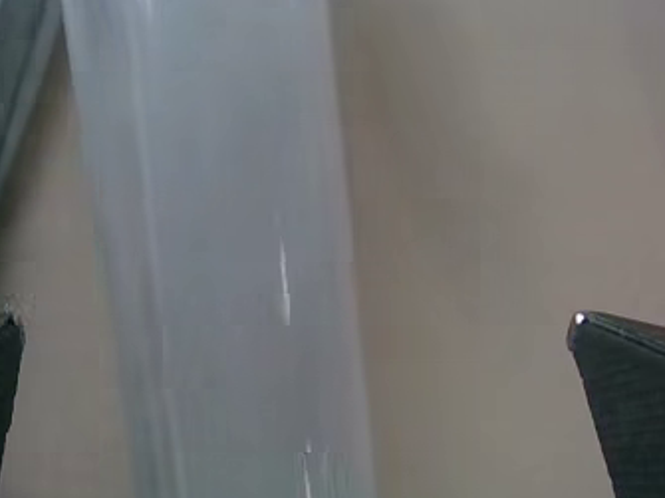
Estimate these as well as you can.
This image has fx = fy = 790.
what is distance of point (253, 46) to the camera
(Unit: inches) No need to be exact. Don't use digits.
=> four inches
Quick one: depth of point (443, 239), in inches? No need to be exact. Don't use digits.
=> five inches
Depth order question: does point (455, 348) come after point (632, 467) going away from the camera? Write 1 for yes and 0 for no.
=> 1
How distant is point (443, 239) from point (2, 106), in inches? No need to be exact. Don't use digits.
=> three inches
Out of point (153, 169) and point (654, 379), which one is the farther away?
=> point (153, 169)
